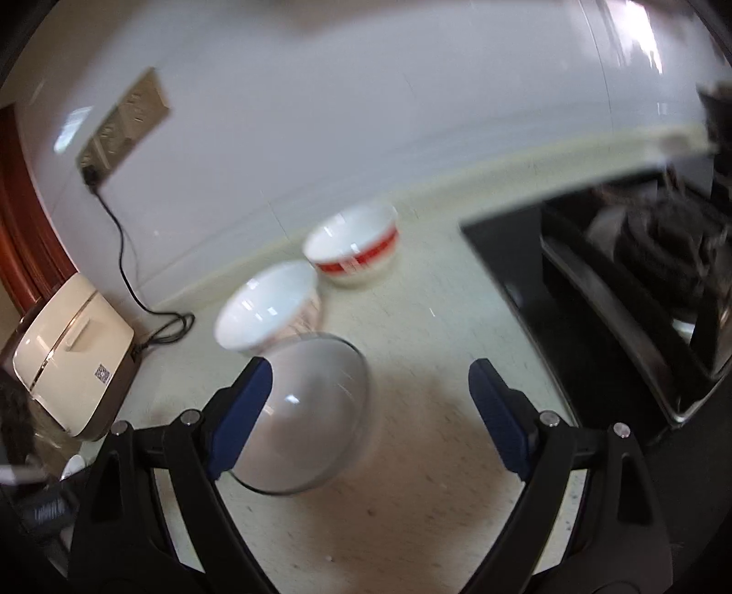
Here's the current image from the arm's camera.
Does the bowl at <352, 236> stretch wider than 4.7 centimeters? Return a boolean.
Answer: True
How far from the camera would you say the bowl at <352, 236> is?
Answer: About 33.6 centimeters.
